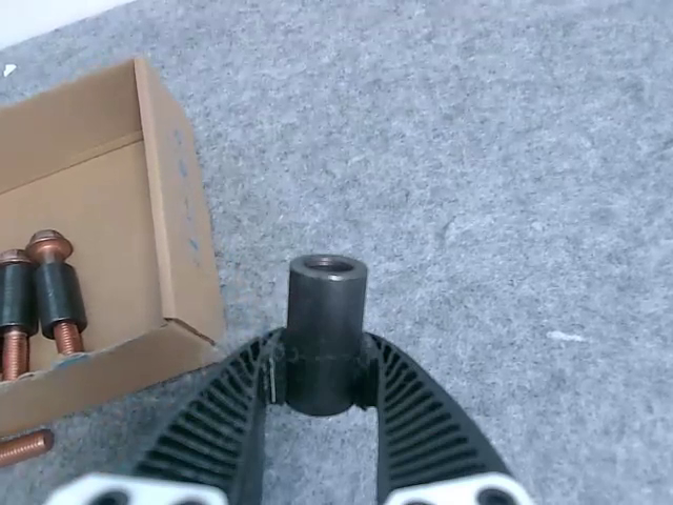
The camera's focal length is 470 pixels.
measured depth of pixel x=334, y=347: 11.6 centimeters
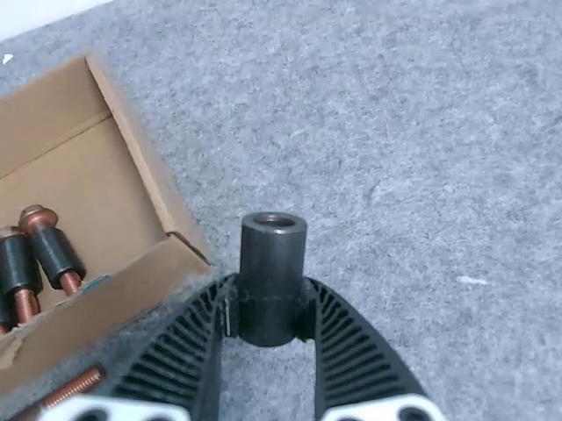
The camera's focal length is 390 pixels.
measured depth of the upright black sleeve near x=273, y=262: 10.8 centimeters
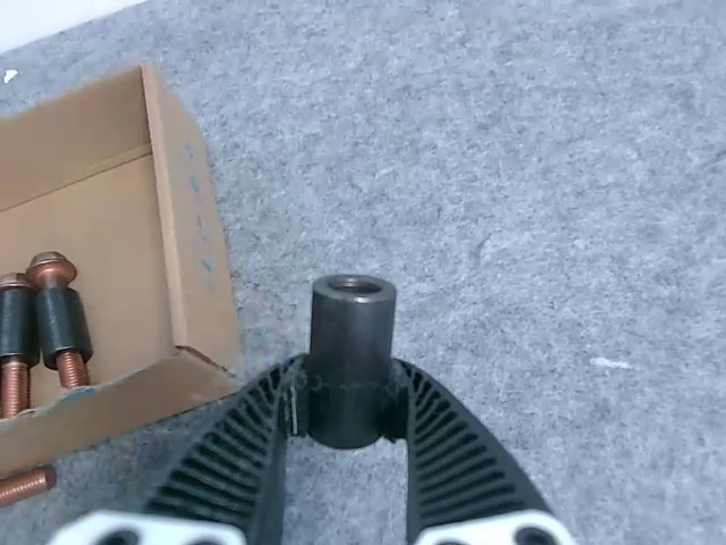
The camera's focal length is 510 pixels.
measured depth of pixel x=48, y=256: 23.9 centimeters
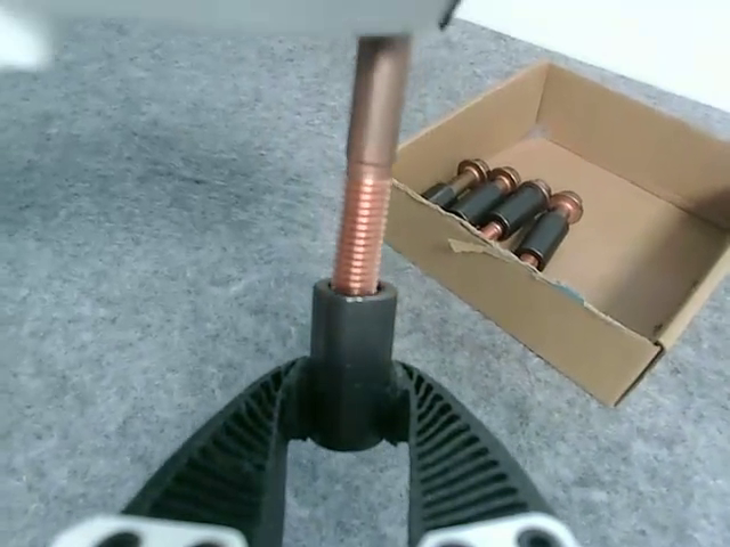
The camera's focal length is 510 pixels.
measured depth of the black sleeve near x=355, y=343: 10.6 centimeters
